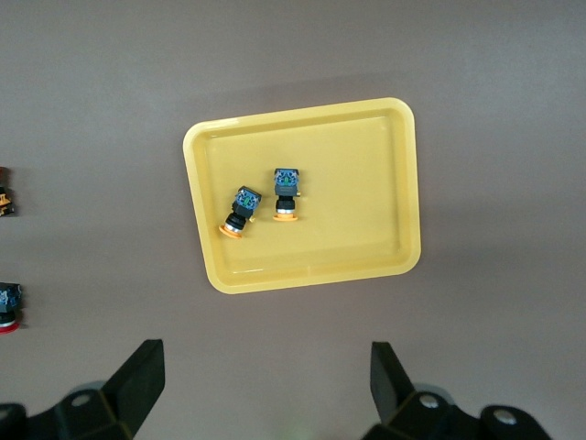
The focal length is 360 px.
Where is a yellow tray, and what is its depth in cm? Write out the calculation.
Pixel: (351, 150)
Opposite edges: (195, 210), (416, 183)
Size in the image = √((416 − 195)² + (210 − 183)²) = 223 px
Real size ≈ 33.3 cm
Depth = focal length × real size ÷ size in the image = 360 × 33.3 ÷ 223 = 53.8 cm
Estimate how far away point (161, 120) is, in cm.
52.8
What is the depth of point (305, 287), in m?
0.59
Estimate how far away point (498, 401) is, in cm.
63.2
